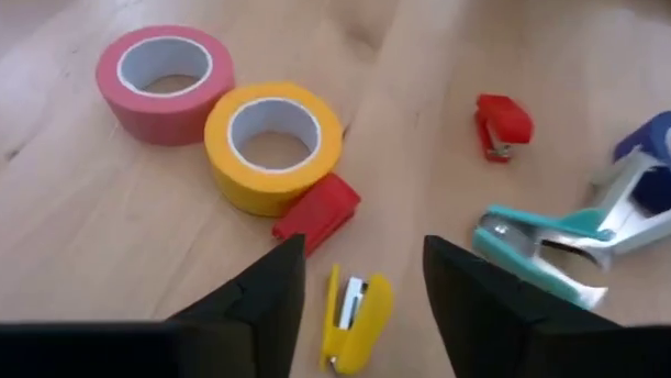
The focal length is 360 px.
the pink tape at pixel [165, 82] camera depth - 7.6 in.
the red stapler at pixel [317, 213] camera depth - 5.9 in.
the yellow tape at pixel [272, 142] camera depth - 7.3 in.
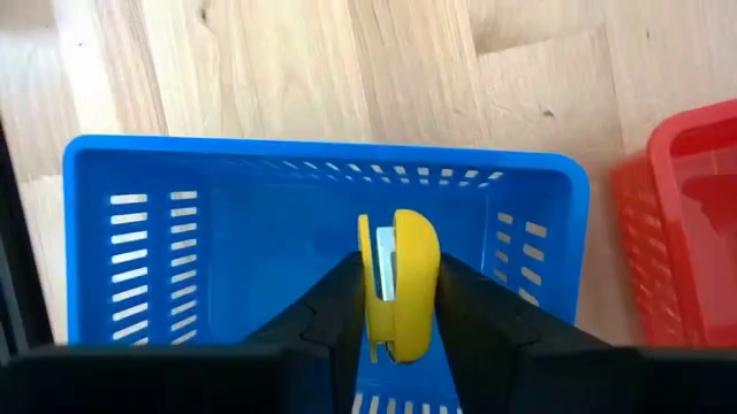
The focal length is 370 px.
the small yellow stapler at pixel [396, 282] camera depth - 3.7 in.
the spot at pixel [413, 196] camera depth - 6.0 in.
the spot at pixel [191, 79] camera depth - 6.6 in.
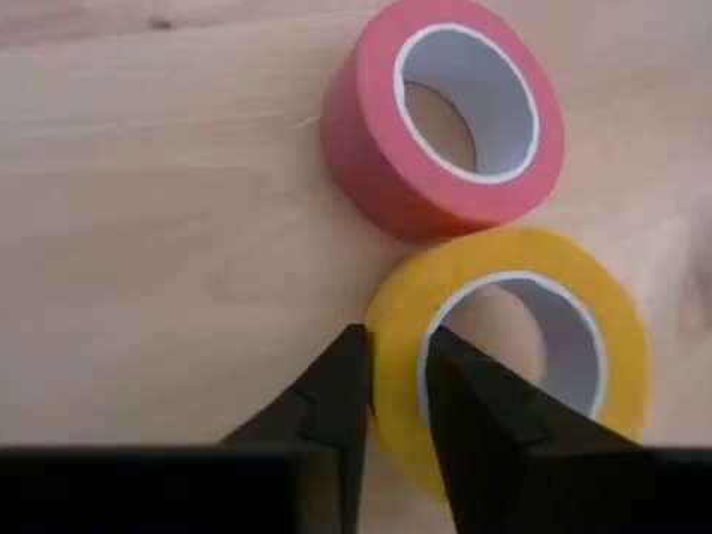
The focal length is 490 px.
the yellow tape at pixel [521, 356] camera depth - 5.4 in.
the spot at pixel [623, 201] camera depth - 6.5 in.
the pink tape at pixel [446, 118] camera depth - 5.6 in.
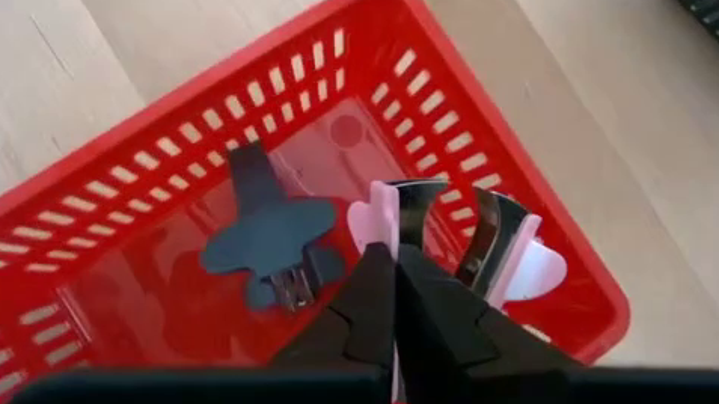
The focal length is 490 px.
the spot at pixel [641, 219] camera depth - 7.3 in.
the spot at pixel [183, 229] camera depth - 6.6 in.
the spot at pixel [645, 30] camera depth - 7.5 in.
